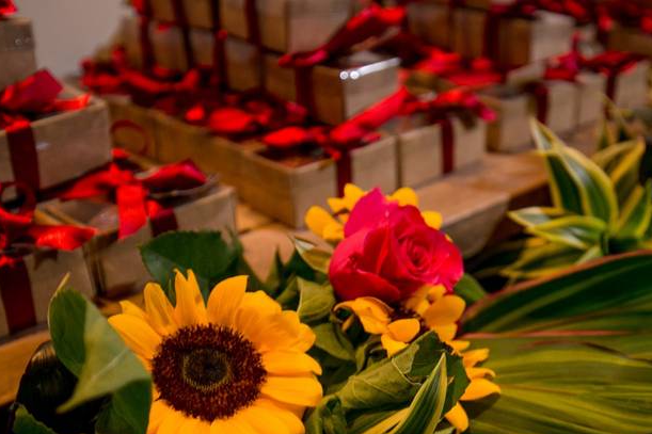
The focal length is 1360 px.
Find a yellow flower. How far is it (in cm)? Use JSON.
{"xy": [222, 374], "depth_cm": 68.1}
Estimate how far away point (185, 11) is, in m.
1.040
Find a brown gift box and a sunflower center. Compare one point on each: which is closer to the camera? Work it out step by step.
Brown gift box: pixel (126, 253), depth ≈ 81.9 cm
Sunflower center: pixel (207, 371), depth ≈ 68.0 cm
Depths: 68.0 < 81.9
Answer: sunflower center
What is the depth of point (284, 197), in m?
0.909
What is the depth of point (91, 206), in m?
0.833
